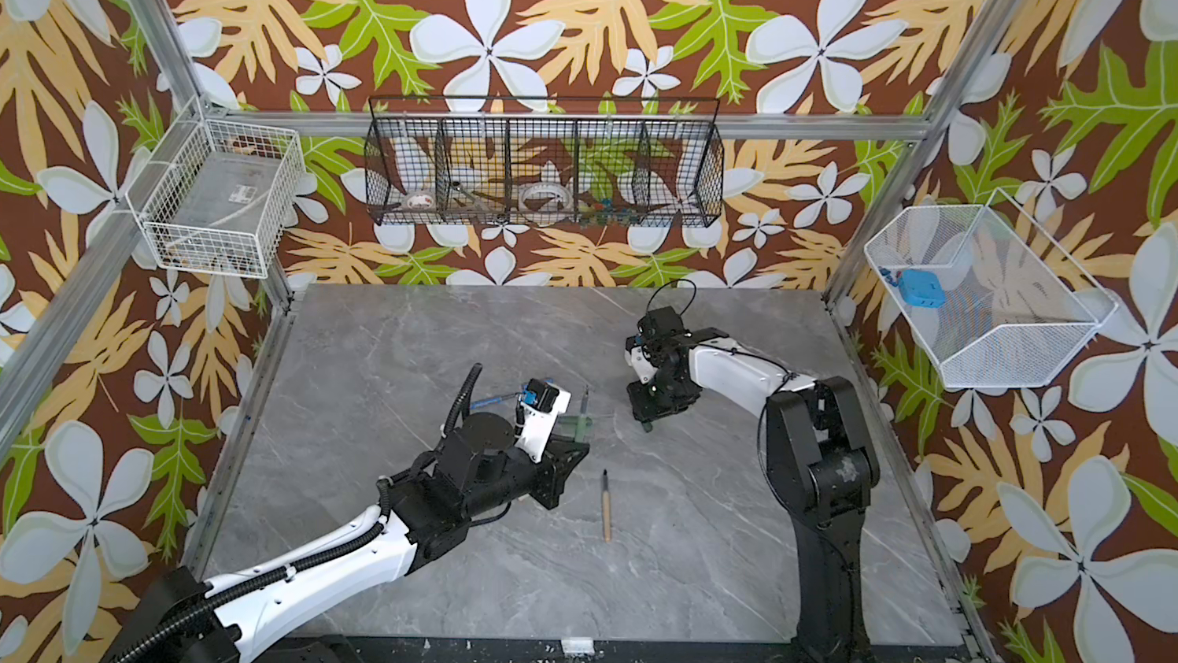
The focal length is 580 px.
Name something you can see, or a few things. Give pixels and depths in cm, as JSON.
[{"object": "blue object in basket", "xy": [922, 288], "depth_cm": 87.2}, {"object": "white wire basket", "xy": [218, 197], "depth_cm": 87.4}, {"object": "white mesh basket", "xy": [996, 301], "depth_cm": 82.4}, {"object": "black wire basket", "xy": [444, 160], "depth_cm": 98.6}]
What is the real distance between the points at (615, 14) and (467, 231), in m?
0.468
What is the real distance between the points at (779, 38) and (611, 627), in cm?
89.6
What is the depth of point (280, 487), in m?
0.954
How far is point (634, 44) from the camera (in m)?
0.863
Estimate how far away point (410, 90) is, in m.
0.923
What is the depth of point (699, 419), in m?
1.038
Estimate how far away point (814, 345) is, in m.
1.169
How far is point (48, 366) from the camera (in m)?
0.618
